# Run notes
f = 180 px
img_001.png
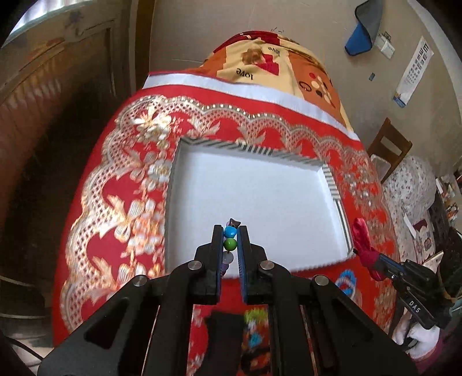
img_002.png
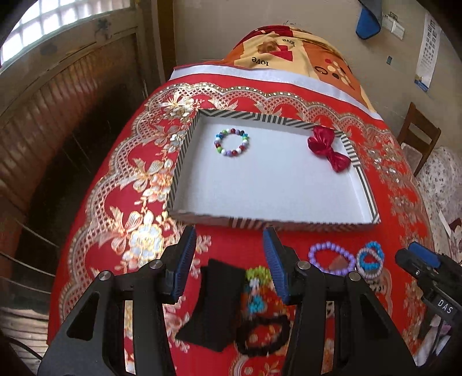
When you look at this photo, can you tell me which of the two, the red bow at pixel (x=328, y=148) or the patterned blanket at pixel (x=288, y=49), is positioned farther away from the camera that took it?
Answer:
The patterned blanket is deeper.
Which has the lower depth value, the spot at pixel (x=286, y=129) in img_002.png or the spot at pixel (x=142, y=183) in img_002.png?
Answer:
The spot at pixel (x=142, y=183) in img_002.png is nearer.
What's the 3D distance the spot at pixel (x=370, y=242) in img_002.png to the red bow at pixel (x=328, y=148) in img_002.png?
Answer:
7.8 inches
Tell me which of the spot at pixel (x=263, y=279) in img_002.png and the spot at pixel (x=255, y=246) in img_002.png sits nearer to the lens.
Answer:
The spot at pixel (x=263, y=279) in img_002.png, I think.
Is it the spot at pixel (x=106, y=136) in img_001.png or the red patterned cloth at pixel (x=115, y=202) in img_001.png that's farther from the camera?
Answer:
I think the spot at pixel (x=106, y=136) in img_001.png.
